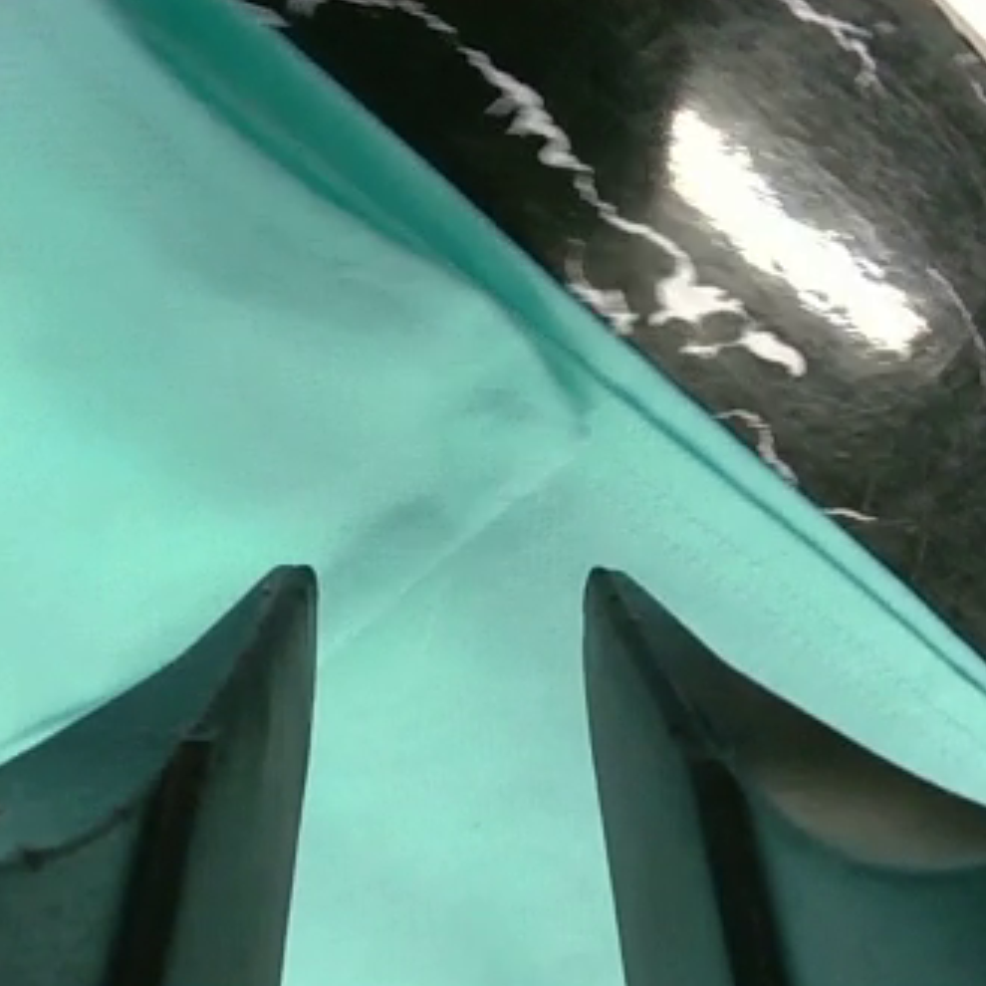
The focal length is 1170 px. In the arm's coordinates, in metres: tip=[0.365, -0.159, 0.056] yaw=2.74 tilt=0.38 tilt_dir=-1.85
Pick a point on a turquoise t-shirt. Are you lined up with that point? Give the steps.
Turquoise t-shirt: pixel (132, 330)
Going straight down, the gripper lands at: (462, 434)
Gap right in the image ≈ -0.050 m
Gap up in the image ≈ 0.018 m
Image right, in the arm's axes = (cos(yaw), sin(yaw)) = (cos(2.74), sin(2.74)) = (-0.920, 0.391)
Image up, in the arm's axes = (-sin(yaw), cos(yaw)) = (-0.391, -0.920)
Move = gap right * image right + gap up * image up = -0.050 * (-0.920, 0.391) + 0.018 * (-0.391, -0.920) = (0.039, -0.036) m
New position = tip + move = (0.365, -0.159) + (0.039, -0.036) = (0.404, -0.195) m
Distance to move = sqrt(0.039^2 + (-0.036)^2) = 0.053 m
Lined up (within 0.02 m)? 0.053 >= 0.02, so no
